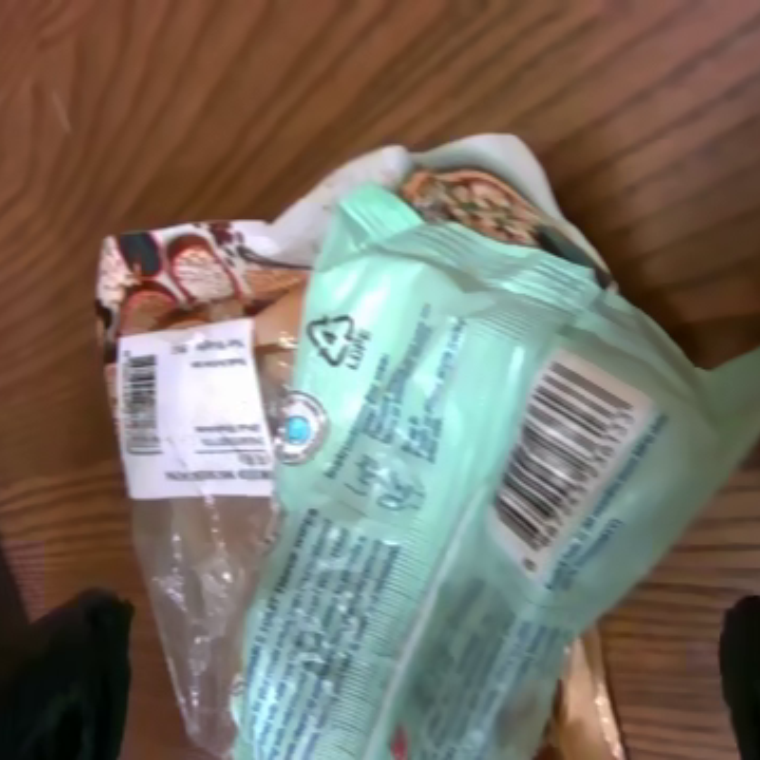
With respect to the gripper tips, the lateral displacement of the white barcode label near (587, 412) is 2.0 cm right.
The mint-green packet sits 2.8 cm from the gripper's fingertips.
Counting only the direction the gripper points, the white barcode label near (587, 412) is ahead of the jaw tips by 1.2 cm.
